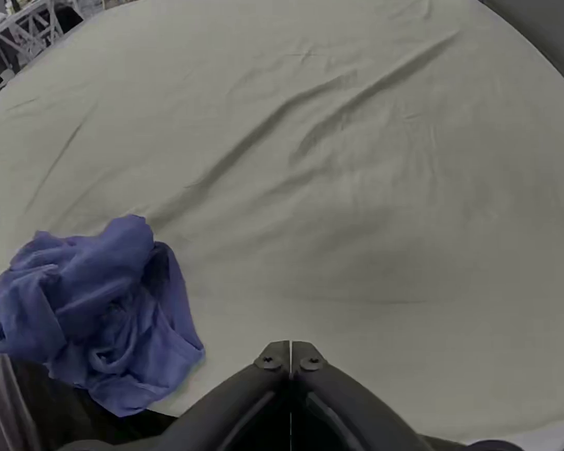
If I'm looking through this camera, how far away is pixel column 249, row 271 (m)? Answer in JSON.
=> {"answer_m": 0.287}
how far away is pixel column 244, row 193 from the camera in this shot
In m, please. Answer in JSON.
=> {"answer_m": 0.338}
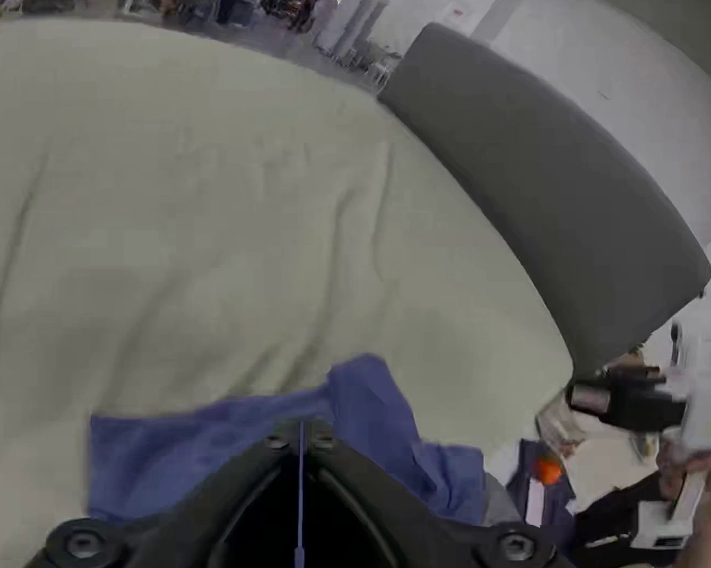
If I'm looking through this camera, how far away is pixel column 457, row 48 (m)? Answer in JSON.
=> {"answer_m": 0.997}
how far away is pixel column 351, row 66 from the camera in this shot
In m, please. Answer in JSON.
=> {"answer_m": 5.472}
